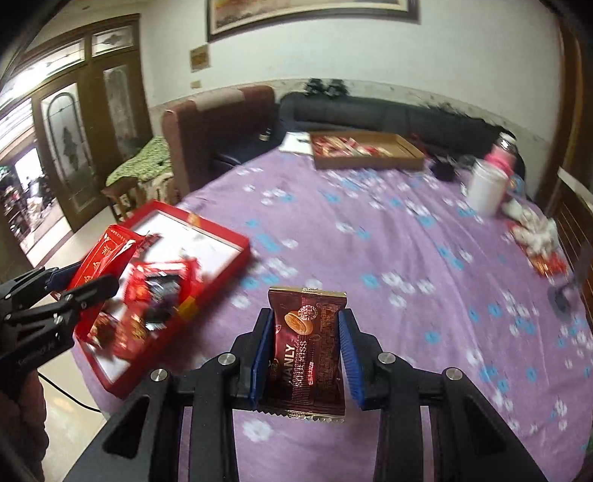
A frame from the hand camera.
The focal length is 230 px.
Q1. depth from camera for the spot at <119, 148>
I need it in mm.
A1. 2219 mm or so.

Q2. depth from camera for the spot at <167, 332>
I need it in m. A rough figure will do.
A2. 0.20 m.

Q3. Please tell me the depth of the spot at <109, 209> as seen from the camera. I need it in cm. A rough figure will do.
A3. The depth is 213 cm.

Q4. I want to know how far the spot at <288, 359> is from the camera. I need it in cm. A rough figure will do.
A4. Depth: 10 cm.

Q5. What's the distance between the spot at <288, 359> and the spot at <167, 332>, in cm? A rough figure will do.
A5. Roughly 17 cm in a straight line.

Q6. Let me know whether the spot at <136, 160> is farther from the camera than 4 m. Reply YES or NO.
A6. NO

